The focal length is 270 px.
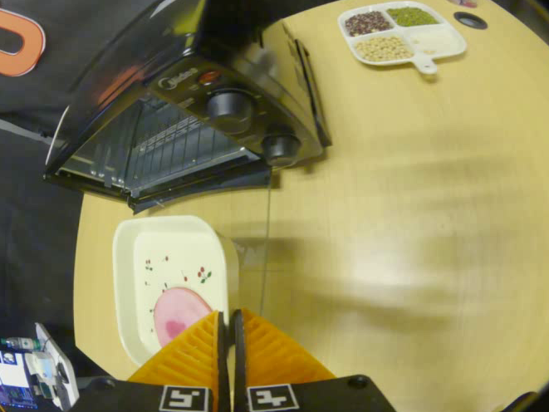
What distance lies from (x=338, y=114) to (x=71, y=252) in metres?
1.18

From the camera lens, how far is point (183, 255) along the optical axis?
190 mm

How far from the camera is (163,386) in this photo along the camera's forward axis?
2.39 inches

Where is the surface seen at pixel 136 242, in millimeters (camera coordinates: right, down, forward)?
(-126, 39, 221)

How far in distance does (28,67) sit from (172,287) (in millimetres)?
813

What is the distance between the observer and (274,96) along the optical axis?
7.01 inches

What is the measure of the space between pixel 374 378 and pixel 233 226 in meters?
0.27

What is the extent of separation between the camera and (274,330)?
12.1 centimetres

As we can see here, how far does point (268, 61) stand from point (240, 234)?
0.742 ft

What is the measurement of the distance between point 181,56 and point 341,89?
240 millimetres

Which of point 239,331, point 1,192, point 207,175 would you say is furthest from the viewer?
point 1,192

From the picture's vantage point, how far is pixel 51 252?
82.1 cm

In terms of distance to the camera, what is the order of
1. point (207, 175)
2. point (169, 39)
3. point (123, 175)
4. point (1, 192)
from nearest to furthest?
point (169, 39) → point (207, 175) → point (123, 175) → point (1, 192)

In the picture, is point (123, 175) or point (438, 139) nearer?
point (438, 139)

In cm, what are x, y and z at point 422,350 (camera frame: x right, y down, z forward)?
(15.0, 15.2, 18.9)

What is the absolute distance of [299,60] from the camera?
0.919 feet

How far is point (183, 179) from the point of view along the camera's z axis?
0.35 m

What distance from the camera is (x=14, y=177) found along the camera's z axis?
672 mm

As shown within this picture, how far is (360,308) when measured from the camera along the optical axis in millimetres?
236

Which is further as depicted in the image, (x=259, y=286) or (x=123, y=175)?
(x=123, y=175)

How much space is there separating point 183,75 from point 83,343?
32.02 inches

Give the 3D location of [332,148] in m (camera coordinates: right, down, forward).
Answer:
(0.068, -0.074, 0.296)
